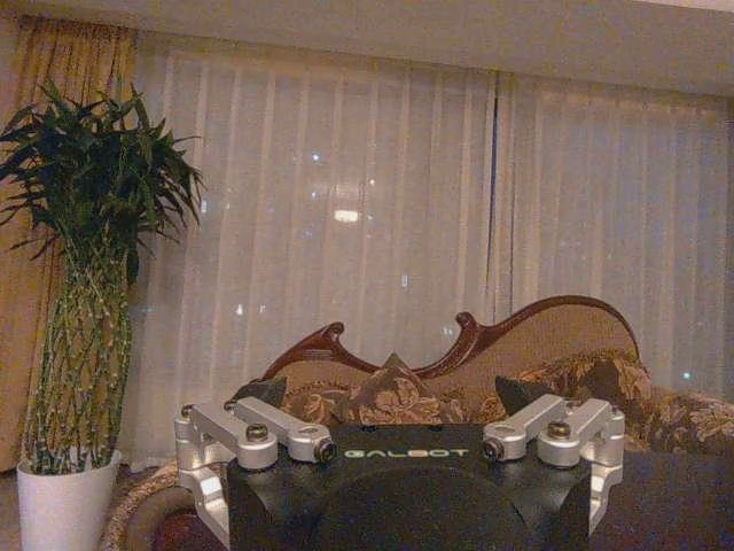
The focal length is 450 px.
The estimated depth of the point at [194, 324] from the camera is 2.48 m.
The camera is separated from the point at [690, 227] by 2.78 m.
Measured from the camera, the point at [389, 29] is 2.18 m away.
The point at [349, 325] is farther from the camera than the point at [452, 32] by 0.38 m.
The point at [20, 301] and the point at [536, 88] differ in depth, and the closer of them is the point at [20, 301].
